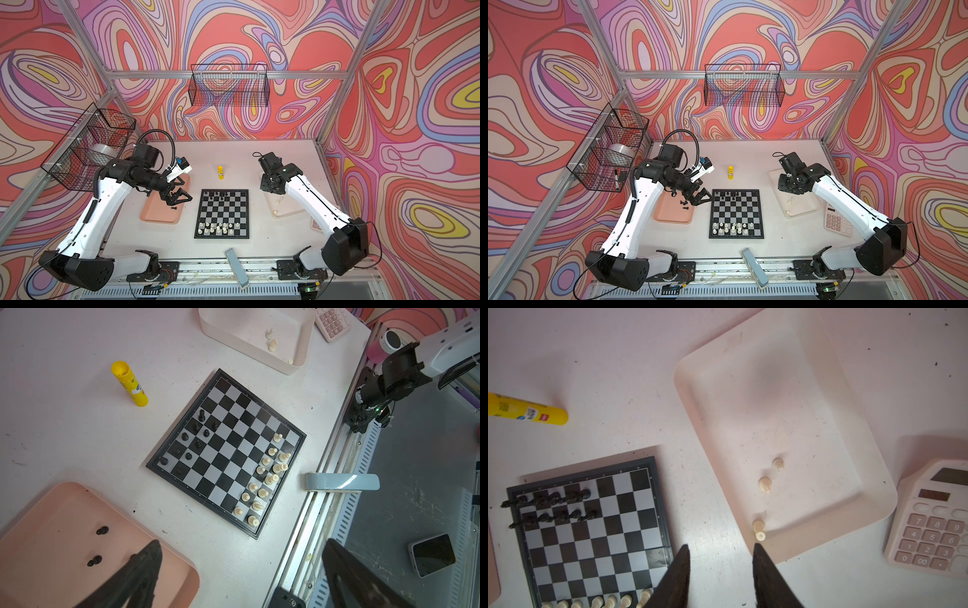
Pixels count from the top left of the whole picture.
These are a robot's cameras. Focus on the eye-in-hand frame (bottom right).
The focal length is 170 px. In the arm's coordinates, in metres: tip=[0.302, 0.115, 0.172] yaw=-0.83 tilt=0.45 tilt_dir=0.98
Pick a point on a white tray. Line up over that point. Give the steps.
White tray: pixel (695, 412)
Going straight down, the gripper lands at: (729, 495)
Gap right in the image ≈ -0.049 m
Gap up in the image ≈ 0.109 m
Image right, in the arm's axes = (cos(yaw), sin(yaw)) = (cos(-0.83), sin(-0.83)) = (0.675, -0.738)
Image up, in the arm's axes = (-sin(yaw), cos(yaw)) = (0.738, 0.675)
Move = gap right × image right + gap up × image up = -0.049 × (0.675, -0.738) + 0.109 × (0.738, 0.675) = (0.047, 0.110) m
Target = tip + move = (0.302, 0.115) + (0.047, 0.110) = (0.349, 0.225) m
Distance to move = √(0.047² + 0.110²) = 0.120 m
Lined up before the move (within 0.02 m)? 0.120 ≥ 0.02, so no
